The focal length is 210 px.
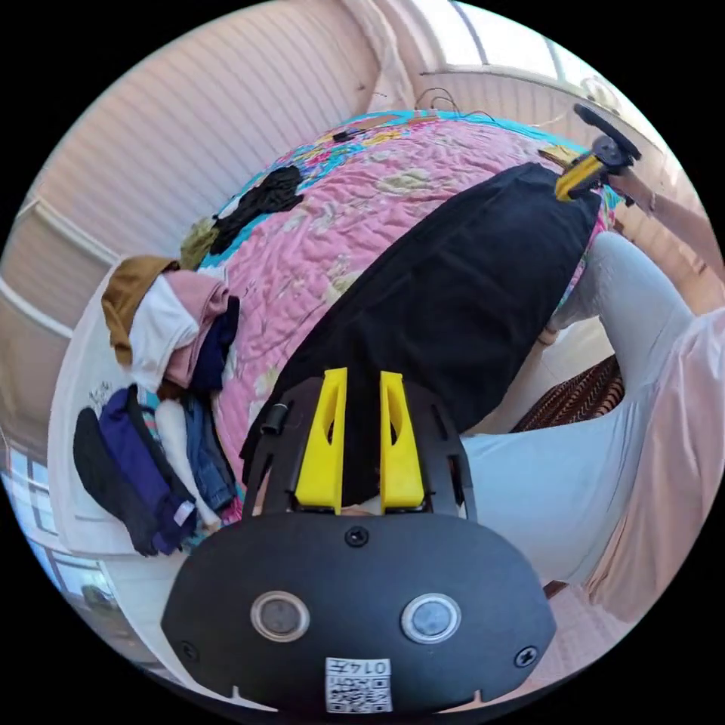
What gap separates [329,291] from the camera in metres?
0.405

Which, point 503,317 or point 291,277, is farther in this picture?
point 291,277

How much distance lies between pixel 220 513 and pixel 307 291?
55.9 centimetres

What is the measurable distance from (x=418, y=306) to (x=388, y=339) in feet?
0.234

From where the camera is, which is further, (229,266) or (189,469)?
(229,266)

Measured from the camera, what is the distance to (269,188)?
738 mm

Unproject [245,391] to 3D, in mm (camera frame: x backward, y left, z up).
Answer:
(-411, 255, -44)

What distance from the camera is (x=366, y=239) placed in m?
0.430

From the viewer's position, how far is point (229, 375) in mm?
455

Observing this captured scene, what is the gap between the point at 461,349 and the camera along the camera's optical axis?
0.967ft

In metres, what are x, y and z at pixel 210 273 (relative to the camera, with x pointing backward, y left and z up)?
(-0.485, 0.450, 0.282)

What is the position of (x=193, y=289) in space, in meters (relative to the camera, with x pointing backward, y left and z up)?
(-0.353, 0.371, 0.176)

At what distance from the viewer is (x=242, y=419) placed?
396 millimetres

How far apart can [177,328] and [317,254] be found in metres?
0.357

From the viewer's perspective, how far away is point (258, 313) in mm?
490

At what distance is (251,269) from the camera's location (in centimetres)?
56.0

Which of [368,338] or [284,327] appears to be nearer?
[368,338]

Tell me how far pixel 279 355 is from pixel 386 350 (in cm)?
22.5

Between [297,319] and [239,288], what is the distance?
31.9 centimetres

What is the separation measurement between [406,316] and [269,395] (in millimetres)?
288

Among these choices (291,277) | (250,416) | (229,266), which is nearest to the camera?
(250,416)

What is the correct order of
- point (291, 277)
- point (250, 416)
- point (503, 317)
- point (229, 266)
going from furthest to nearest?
point (229, 266) > point (291, 277) > point (250, 416) > point (503, 317)

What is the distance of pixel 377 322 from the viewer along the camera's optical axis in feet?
1.050
